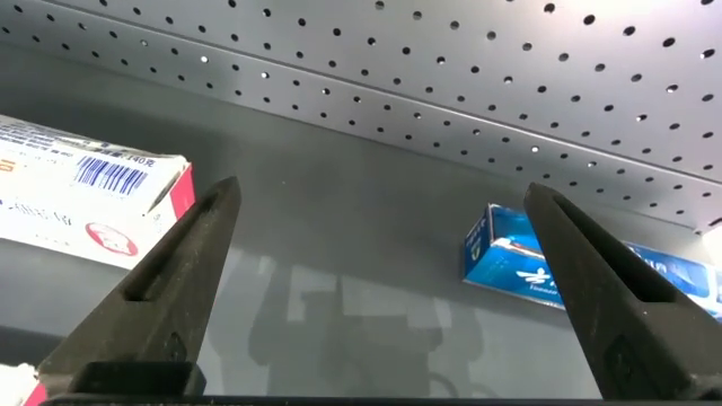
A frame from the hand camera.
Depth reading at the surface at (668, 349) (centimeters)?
6.6 centimeters.
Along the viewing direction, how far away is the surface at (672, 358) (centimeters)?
6.5 centimeters.
